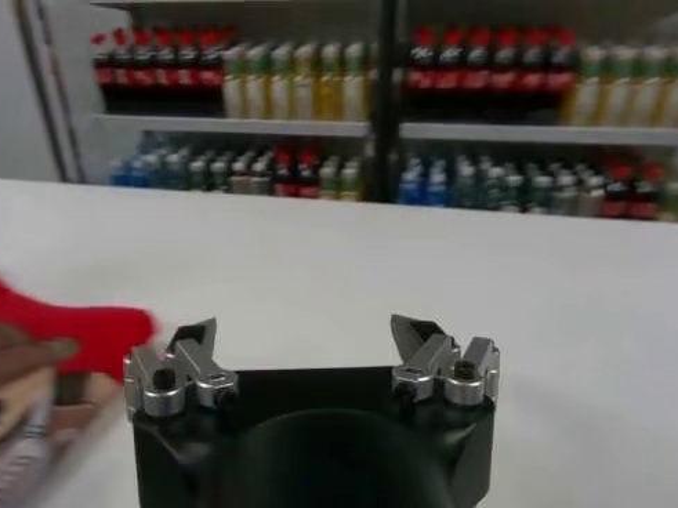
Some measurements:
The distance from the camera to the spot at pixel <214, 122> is 1.4 metres.
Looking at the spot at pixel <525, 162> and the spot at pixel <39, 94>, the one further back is the spot at pixel <39, 94>.
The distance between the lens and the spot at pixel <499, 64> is 1.2 metres.
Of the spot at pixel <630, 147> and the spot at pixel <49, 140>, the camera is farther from the spot at pixel <49, 140>.
